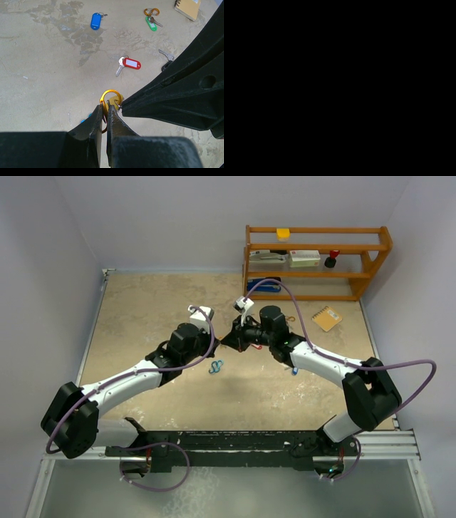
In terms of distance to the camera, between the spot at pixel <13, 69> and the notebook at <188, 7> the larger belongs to the notebook at <188, 7>.
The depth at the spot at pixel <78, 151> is 46 mm.
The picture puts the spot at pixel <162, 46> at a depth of 381 mm.
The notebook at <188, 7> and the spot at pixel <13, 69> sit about 525 mm from each other.
